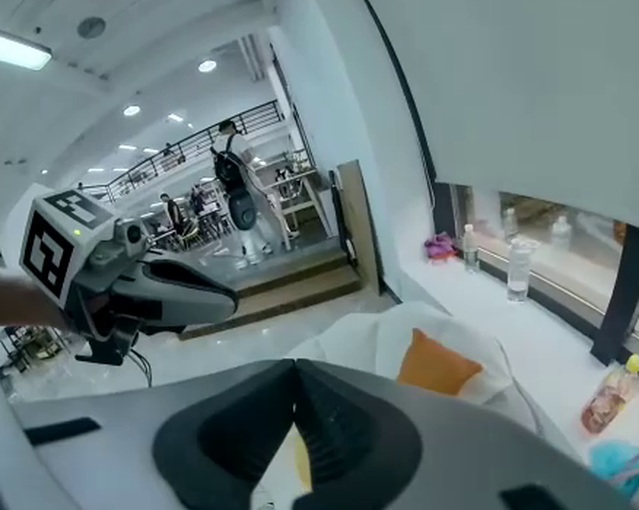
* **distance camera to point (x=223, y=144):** 85in
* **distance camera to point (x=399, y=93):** 37in
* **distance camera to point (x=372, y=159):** 43in
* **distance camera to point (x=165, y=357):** 71in
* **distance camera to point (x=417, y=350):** 21in
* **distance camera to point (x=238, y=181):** 90in
